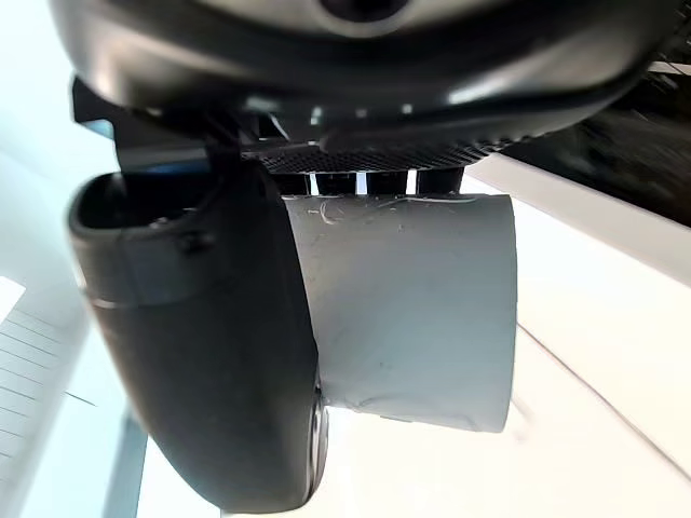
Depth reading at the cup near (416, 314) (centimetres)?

~8.2 cm

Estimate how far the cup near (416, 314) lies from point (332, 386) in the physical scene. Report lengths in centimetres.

~2.8 cm

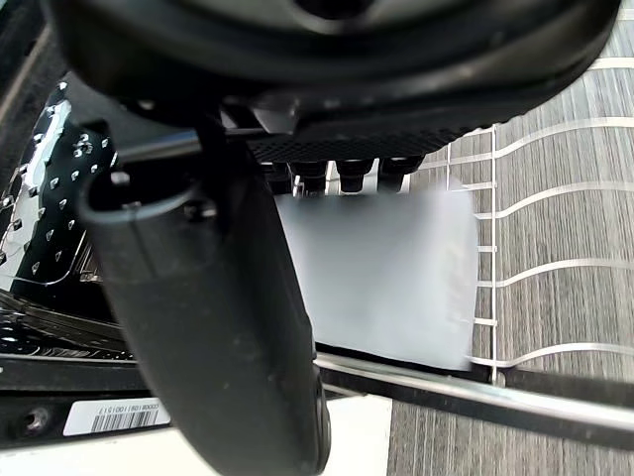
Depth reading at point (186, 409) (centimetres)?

~6.0 cm

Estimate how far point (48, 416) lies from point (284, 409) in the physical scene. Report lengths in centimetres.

~15.0 cm

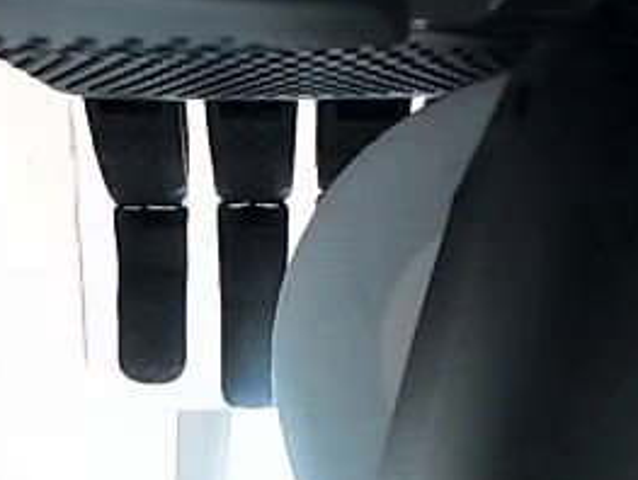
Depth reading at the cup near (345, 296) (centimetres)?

~8.3 cm

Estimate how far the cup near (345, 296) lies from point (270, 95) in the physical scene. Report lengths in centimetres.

~2.6 cm

